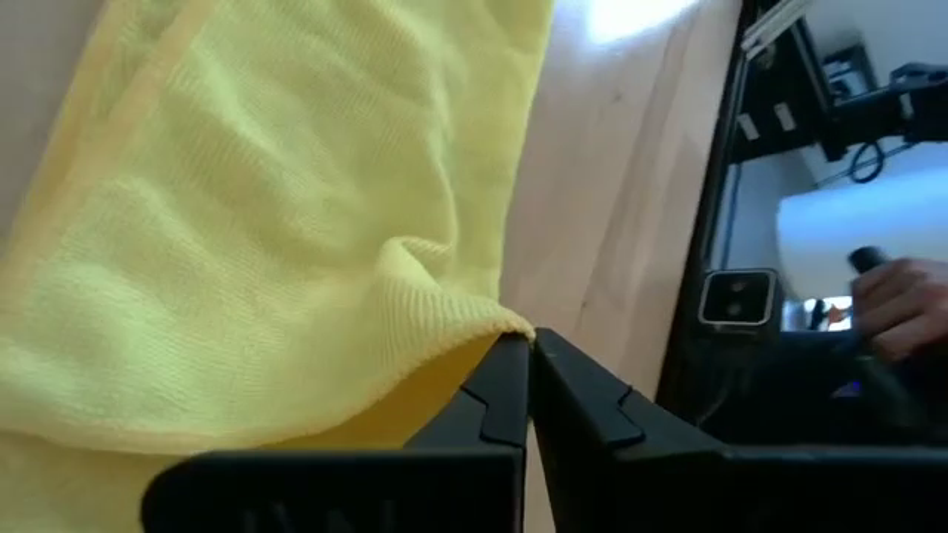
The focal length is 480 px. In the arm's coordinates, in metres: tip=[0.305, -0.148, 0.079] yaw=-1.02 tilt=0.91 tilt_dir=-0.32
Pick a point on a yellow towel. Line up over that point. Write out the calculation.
Yellow towel: at (477, 314)
Going straight down, the gripper lands at: (347, 358)
Gap right in the picture ≈ -0.011 m, ignoring height (the point only appears right of the landing spot because of the viewpoint)
Gap up in the picture ≈ 0.008 m
Picture right, in the arm's axes = (cos(yaw), sin(yaw)) = (cos(-1.02), sin(-1.02)) = (0.523, -0.852)
Picture up, in the arm's axes = (-sin(yaw), cos(yaw)) = (0.852, 0.523)
Move = gap right × picture right + gap up × picture up = -0.011 × (0.523, -0.852) + 0.008 × (0.852, 0.523) = (0.001, 0.014) m
New position = tip + move = (0.305, -0.148) + (0.001, 0.014) = (0.306, -0.134) m
Distance to move = √(0.001² + 0.014²) = 0.014 m
Lined up before moving (within 0.02 m)? 0.014 < 0.02, so yes
